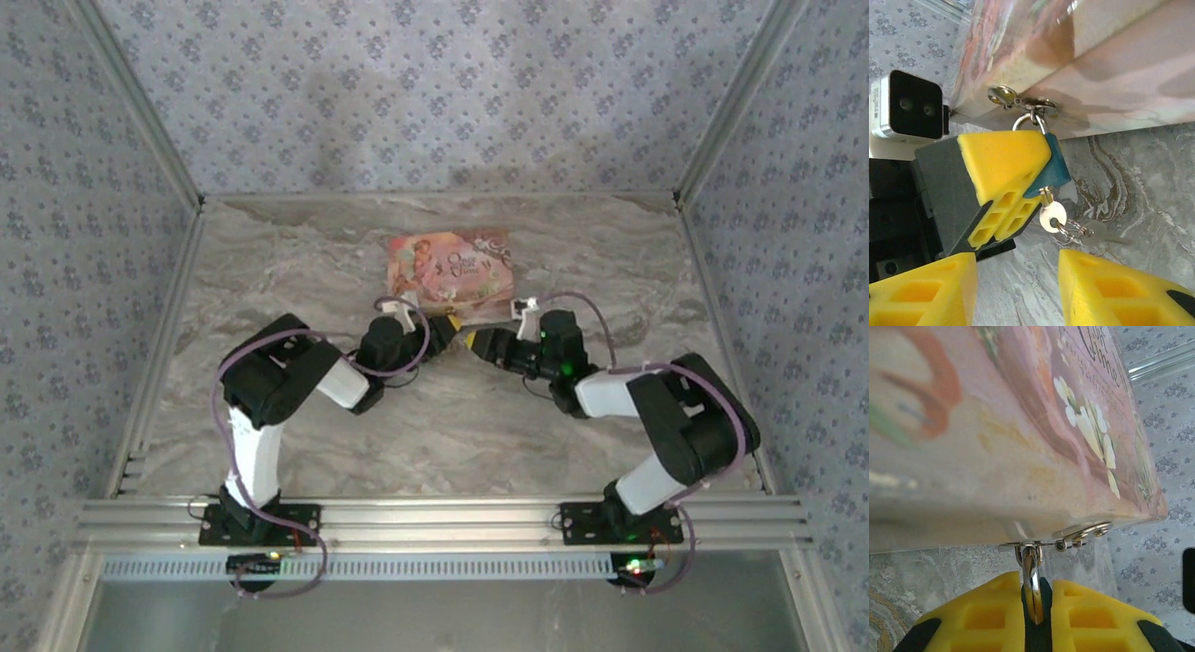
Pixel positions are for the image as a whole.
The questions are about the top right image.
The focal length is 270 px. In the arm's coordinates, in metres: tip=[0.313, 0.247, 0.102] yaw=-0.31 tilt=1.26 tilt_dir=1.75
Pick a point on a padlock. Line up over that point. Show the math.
Padlock: pixel (1051, 170)
Spot straight below the gripper: (1156, 279)
Gap right in the picture ≈ 0.002 m
Gap up in the picture ≈ 0.042 m
Picture right, in the arm's axes = (cos(yaw), sin(yaw)) = (cos(-0.31), sin(-0.31)) = (0.952, -0.305)
Picture up, in the arm's axes = (-sin(yaw), cos(yaw)) = (0.305, 0.952)
Move = gap right · picture right + gap up · picture up = 0.002 · (0.952, -0.305) + 0.042 · (0.305, 0.952) = (0.015, 0.039) m
Goal = tip + move = (0.313, 0.247) + (0.015, 0.039) = (0.328, 0.286) m
Distance to move = √(0.015² + 0.039²) = 0.042 m
Lined up already (within 0.02 m)? 0.042 ≥ 0.02, so no
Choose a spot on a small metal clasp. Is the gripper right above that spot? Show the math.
Small metal clasp: pixel (1001, 95)
Spot straight below the gripper: (1156, 279)
Gap right in the picture ≈ 0.004 m
Gap up in the picture ≈ 0.074 m
Picture right, in the arm's axes = (cos(yaw), sin(yaw)) = (cos(-0.31), sin(-0.31)) = (0.952, -0.305)
Picture up, in the arm's axes = (-sin(yaw), cos(yaw)) = (0.305, 0.952)
Move = gap right · picture right + gap up · picture up = 0.004 · (0.952, -0.305) + 0.074 · (0.305, 0.952) = (0.026, 0.069) m
Goal = tip + move = (0.313, 0.247) + (0.026, 0.069) = (0.339, 0.316) m
Distance to move = √(0.026² + 0.069²) = 0.074 m
Lined up (within 0.02 m)? 0.074 ≥ 0.02, so no
